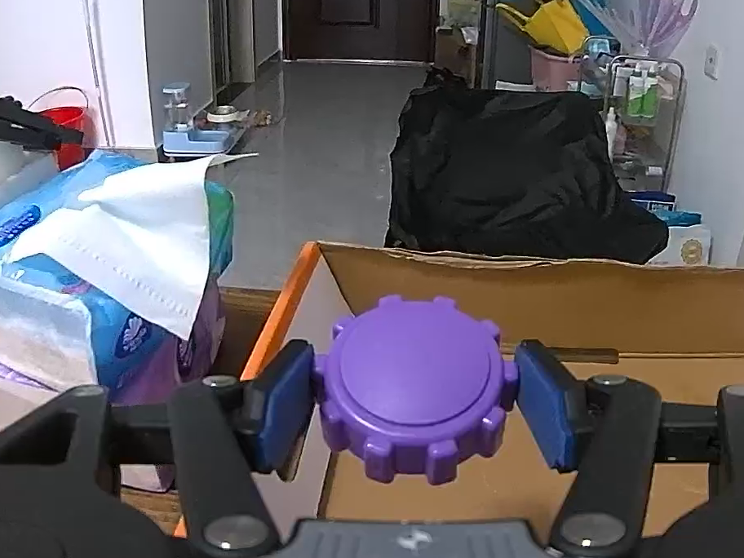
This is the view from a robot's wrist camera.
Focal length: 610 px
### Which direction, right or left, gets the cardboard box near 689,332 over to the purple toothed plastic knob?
left

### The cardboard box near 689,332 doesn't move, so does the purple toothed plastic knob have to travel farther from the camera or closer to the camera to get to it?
farther

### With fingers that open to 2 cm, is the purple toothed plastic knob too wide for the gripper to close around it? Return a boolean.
true

